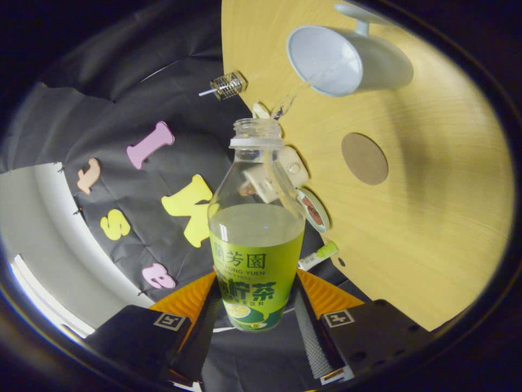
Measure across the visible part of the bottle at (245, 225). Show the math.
Physical size ≈ 5.6 cm
Edges: (209, 229), (304, 219)
Apparent size = sqrt((304 - 209)^2 + (229 - 219)^2) = 96 px
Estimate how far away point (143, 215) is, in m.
0.865
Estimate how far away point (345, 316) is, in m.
0.061
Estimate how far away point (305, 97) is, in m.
0.326
